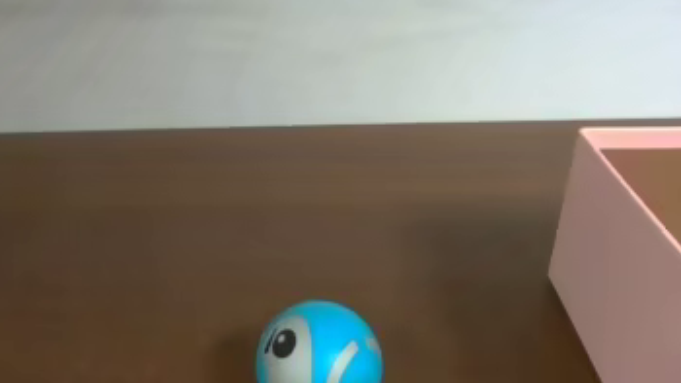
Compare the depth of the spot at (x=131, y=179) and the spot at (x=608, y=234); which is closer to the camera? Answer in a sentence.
Looking at the spot at (x=131, y=179) and the spot at (x=608, y=234), the camera sits closer to the spot at (x=608, y=234).
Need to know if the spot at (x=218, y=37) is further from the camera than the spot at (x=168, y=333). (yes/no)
Yes.
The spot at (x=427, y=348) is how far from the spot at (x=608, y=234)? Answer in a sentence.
Going straight from the spot at (x=608, y=234) to the spot at (x=427, y=348) covers 11.2 cm.
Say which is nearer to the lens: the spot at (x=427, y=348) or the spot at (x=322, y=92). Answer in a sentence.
Of the spot at (x=427, y=348) and the spot at (x=322, y=92), the one in front from the camera's view is the spot at (x=427, y=348).
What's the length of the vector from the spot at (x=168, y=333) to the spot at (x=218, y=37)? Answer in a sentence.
The actual distance between the spot at (x=168, y=333) and the spot at (x=218, y=37) is close to 31.8 cm.
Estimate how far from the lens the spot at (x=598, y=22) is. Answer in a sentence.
The picture puts the spot at (x=598, y=22) at a depth of 60.1 cm.
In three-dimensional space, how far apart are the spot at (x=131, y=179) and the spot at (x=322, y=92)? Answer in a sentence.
The Euclidean distance from the spot at (x=131, y=179) to the spot at (x=322, y=92) measures 20.1 cm.
